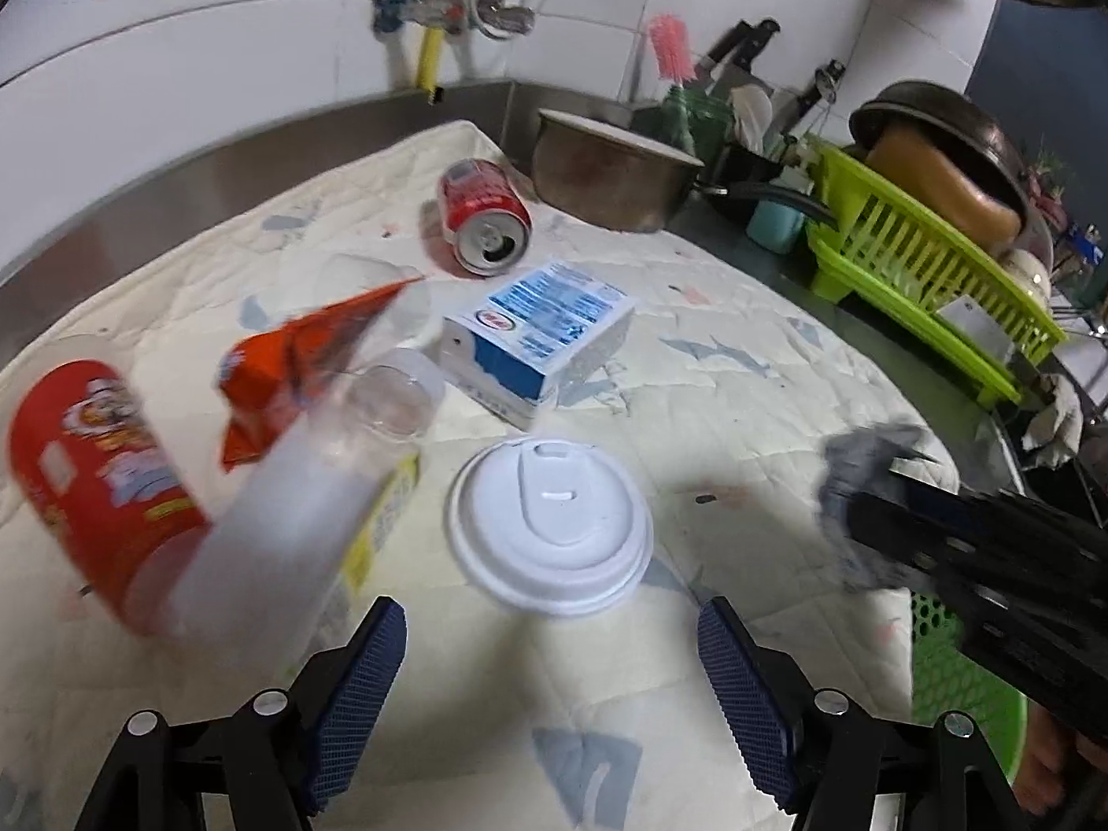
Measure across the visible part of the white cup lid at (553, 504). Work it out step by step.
Real span ≈ 8.0 cm
Edges: (530, 612), (568, 440)
Apparent span = √((568 - 530)² + (612 - 440)²) = 176 px
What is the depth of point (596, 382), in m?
0.286
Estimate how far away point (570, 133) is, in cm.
37.2
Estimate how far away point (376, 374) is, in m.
0.213
